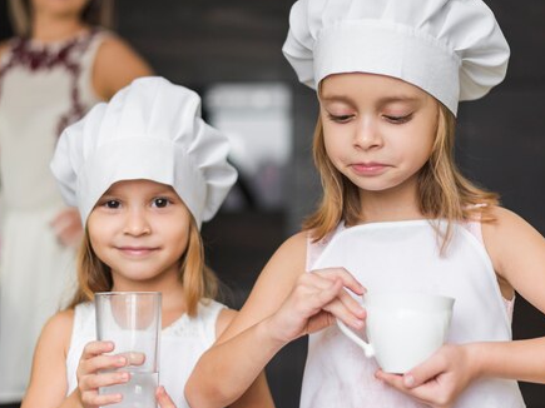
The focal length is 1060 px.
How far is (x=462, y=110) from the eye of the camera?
4.10 m

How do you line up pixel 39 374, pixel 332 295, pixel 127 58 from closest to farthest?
pixel 332 295, pixel 39 374, pixel 127 58

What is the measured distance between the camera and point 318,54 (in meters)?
1.32

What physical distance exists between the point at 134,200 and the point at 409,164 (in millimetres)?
455

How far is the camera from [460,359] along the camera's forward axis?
1.15m

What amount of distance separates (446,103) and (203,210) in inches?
19.3

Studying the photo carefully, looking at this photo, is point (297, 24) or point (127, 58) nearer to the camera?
point (297, 24)

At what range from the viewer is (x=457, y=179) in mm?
1372

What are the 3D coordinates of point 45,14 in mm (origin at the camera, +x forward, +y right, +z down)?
(2428, -525, -439)

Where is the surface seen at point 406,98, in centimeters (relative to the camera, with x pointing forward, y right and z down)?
(127, 16, -13)

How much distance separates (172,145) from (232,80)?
8.95 feet

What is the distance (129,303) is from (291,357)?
289cm

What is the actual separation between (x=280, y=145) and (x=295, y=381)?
36.7 inches

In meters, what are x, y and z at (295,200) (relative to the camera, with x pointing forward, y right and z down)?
(4.21, 0.09, -0.01)

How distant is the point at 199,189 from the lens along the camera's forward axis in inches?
62.7

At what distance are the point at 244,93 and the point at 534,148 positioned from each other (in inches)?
45.4

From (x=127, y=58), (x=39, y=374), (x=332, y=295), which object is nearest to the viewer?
(x=332, y=295)

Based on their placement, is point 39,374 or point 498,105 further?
point 498,105

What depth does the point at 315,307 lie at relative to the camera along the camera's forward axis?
1.20 metres

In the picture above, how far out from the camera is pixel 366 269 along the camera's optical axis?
54.4 inches

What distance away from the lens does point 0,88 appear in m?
2.45

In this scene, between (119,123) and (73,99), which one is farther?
(73,99)

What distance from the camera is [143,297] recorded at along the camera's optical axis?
1.21m
